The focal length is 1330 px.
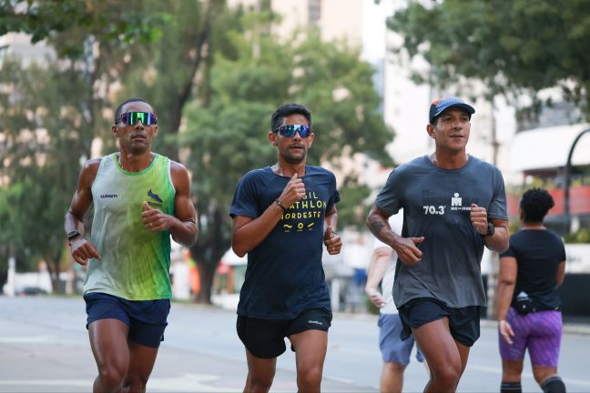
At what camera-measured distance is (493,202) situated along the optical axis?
7395 millimetres

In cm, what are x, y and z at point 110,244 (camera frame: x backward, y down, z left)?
(-753, 27, 104)

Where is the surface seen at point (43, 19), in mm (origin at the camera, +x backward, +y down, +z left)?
(-15531, -2070, 2942)

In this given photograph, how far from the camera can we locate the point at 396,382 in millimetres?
9758

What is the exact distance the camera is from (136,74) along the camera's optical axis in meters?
50.0

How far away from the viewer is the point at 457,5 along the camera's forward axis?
26.8 meters

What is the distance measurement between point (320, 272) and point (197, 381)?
21.2 ft

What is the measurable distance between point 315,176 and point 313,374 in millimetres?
1178

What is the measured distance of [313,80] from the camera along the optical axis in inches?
1925

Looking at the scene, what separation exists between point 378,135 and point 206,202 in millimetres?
7048

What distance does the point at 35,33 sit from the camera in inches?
605

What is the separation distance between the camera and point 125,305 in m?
7.46

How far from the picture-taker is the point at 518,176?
5481 cm

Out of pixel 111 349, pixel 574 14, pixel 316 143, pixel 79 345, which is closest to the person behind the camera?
pixel 111 349

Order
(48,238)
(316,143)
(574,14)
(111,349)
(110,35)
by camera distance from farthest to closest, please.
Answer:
(48,238)
(316,143)
(574,14)
(110,35)
(111,349)

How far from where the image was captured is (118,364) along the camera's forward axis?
283 inches

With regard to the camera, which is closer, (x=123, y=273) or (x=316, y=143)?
(x=123, y=273)

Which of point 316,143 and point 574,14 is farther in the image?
point 316,143

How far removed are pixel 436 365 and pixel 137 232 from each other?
184 centimetres

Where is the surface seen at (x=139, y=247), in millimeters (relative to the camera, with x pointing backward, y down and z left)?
(-7523, 291, 879)

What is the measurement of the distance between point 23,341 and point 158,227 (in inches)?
559

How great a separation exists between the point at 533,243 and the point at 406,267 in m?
2.21

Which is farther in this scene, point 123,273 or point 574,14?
point 574,14
